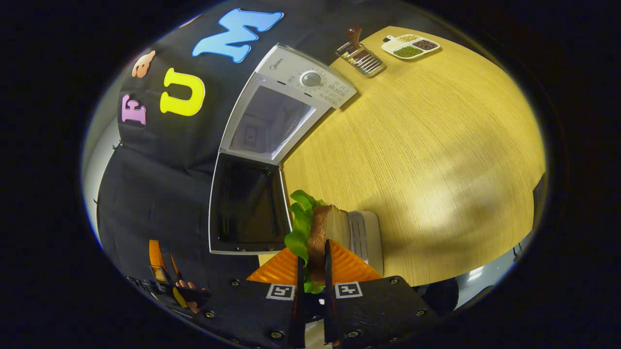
Operator: The wooden table near 436,145 is how far from the camera? Measure in centimetres. Number only.
Robot: 18.9
Operator: Let me know the depth of the spot at 251,96. Measure in centimetres. Number only.
Robot: 29.8
Operator: Is the spot at 255,249 nearer to the camera than the sandwich near 323,228, or the other way round?
Robot: sandwich near 323,228
Operator: What's the depth of the spot at 422,151 in this frame? Measure in centimetres. Number only.
Robot: 21.0
Operator: hey which is further back, the spot at 308,261 or the spot at 273,77
Robot: spot at 273,77
